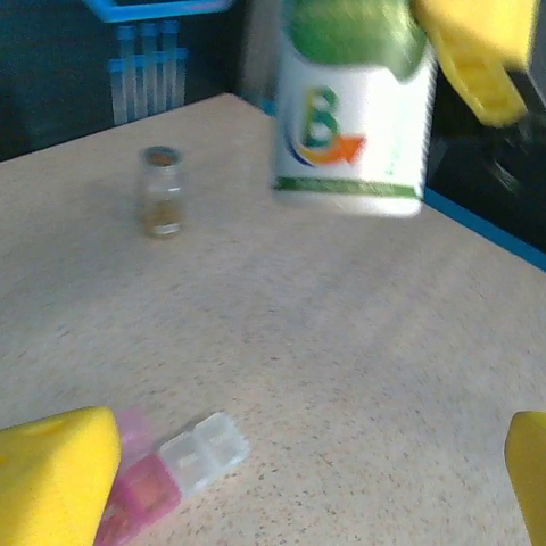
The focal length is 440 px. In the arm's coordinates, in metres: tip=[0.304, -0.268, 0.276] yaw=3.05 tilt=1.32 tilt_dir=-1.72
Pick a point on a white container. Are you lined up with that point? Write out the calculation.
White container: at (349, 120)
Going straight down, the gripper lands: below the image
Error right in the image ≈ 0.001 m
Error up in the image ≈ 0.074 m
Image right, in the arm's axes = (cos(yaw), sin(yaw)) = (cos(3.05), sin(3.05)) = (-0.996, 0.091)
Image up, in the arm's axes = (-sin(yaw), cos(yaw)) = (-0.091, -0.996)
Move = error right × image right + error up × image up = 0.001 × (-0.996, 0.091) + 0.074 × (-0.091, -0.996) = (-0.008, -0.074) m
New position = tip + move = (0.304, -0.268) + (-0.008, -0.074) = (0.296, -0.342) m
Distance to move = √((-0.008)² + (-0.074)²) = 0.074 m
Lined up (within 0.02 m)? 0.074 ≥ 0.02, so no
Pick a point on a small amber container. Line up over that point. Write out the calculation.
Small amber container: at (160, 192)
Going straight down, the gripper lands: below the image
Error right in the image ≈ -0.120 m
Error up in the image ≈ 0.346 m
Image right, in the arm's axes = (cos(yaw), sin(yaw)) = (cos(3.05), sin(3.05)) = (-0.996, 0.091)
Image up, in the arm's axes = (-sin(yaw), cos(yaw)) = (-0.091, -0.996)
Move = error right × image right + error up × image up = -0.120 × (-0.996, 0.091) + 0.346 × (-0.091, -0.996) = (0.088, -0.356) m
New position = tip + move = (0.304, -0.268) + (0.088, -0.356) = (0.392, -0.624) m
Distance to move = √(0.088² + (-0.356)²) = 0.367 m
Lined up before moving (within 0.02 m)? 0.367 ≥ 0.02, so no
